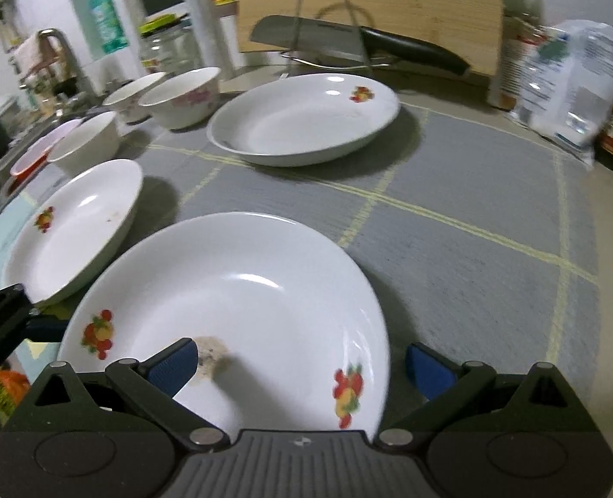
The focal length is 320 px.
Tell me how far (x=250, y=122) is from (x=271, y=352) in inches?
10.00

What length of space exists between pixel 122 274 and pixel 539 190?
0.316 meters

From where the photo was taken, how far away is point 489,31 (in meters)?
0.238

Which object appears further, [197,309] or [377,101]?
[377,101]

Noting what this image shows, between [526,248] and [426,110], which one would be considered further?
[426,110]

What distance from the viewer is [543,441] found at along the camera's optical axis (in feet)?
0.139

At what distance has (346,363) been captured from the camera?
0.447ft

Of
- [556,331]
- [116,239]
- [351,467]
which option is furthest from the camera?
[116,239]

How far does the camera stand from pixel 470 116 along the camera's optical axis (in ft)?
0.975

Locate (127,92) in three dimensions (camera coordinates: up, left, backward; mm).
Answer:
(273, 304, -441)

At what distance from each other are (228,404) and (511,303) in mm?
162

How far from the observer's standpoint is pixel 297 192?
24.4 cm

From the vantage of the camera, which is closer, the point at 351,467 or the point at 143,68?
the point at 351,467

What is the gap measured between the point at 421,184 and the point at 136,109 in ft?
1.389

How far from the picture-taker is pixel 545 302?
0.490 feet

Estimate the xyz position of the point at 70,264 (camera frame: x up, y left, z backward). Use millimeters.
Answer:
(-11, 211, -230)

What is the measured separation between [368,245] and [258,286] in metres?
0.073

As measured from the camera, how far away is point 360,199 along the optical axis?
0.228 m

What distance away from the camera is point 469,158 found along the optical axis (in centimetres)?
24.6

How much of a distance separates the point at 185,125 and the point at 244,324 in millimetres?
295

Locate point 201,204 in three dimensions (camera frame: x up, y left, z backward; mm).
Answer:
(37, 87, -254)

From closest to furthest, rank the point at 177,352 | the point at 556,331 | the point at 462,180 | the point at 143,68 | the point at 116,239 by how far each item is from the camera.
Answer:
the point at 177,352
the point at 556,331
the point at 116,239
the point at 462,180
the point at 143,68

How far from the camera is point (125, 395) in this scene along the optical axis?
0.214 ft
